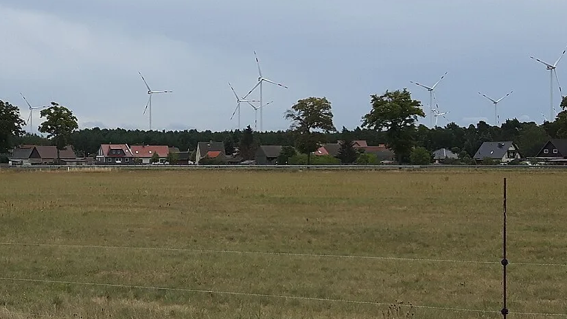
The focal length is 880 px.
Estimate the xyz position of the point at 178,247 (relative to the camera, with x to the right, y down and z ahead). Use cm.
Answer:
(-301, 251, 2502)

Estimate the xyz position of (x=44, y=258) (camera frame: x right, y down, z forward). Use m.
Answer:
(-6.01, 2.49, 21.68)

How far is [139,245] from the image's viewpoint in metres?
25.4

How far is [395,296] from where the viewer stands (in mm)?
16824

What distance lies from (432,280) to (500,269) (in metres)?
2.74

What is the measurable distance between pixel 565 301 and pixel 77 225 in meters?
19.4

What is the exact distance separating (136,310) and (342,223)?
19662 millimetres

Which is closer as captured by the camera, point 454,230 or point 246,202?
point 454,230

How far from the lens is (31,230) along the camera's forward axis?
29595 mm

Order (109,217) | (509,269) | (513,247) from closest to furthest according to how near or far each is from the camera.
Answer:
(509,269) < (513,247) < (109,217)

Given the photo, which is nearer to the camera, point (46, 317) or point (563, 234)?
point (46, 317)

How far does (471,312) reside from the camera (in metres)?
15.2

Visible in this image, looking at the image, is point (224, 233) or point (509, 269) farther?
point (224, 233)

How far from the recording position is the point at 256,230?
30.4 metres

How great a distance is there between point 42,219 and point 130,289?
1817cm

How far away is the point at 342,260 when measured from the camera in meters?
22.4

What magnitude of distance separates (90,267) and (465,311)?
903 cm

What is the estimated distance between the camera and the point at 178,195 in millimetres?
52479

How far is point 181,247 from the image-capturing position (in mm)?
25016

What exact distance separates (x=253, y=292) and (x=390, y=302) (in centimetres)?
258

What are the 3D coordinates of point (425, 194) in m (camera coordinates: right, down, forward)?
(8.24, 2.04, 52.95)

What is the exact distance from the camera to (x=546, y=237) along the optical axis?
28311 millimetres

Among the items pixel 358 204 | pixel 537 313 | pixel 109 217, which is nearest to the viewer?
pixel 537 313
